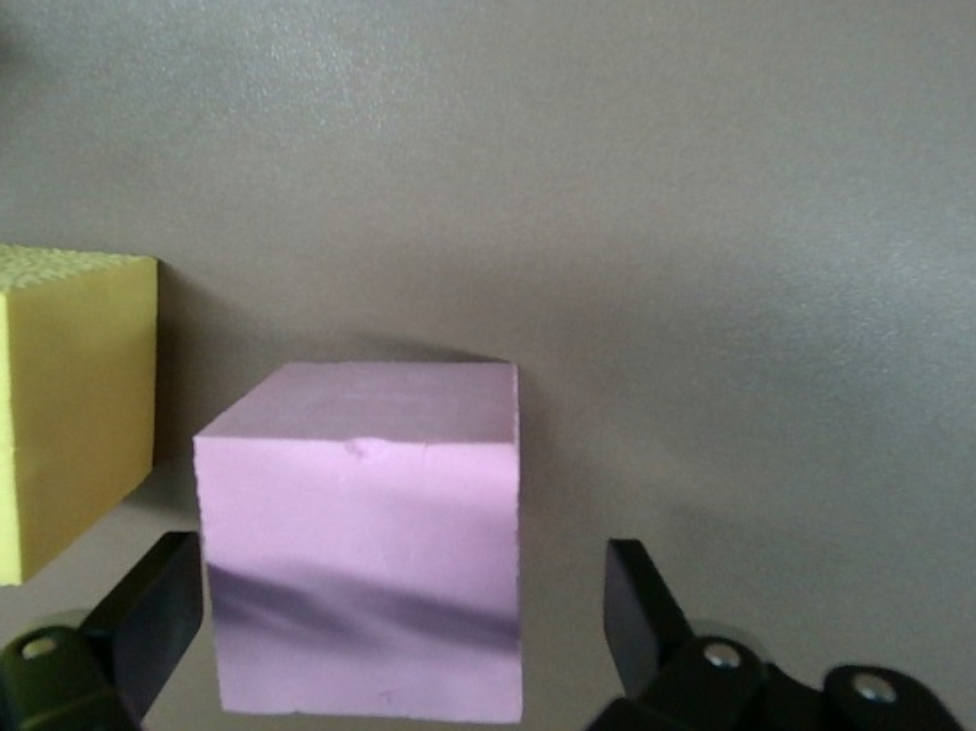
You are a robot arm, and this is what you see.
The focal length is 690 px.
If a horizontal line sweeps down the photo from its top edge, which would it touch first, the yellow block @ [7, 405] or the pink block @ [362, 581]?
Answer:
the yellow block
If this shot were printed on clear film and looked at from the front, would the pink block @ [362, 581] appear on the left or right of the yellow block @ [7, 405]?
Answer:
right
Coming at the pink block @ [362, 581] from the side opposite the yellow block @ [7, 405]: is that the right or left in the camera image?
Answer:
right
